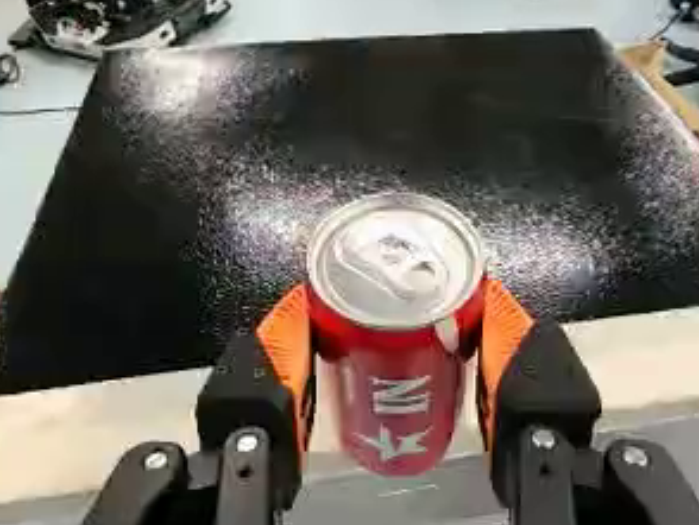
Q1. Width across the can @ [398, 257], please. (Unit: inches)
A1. 1.8 in

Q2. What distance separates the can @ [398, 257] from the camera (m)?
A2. 0.165 m

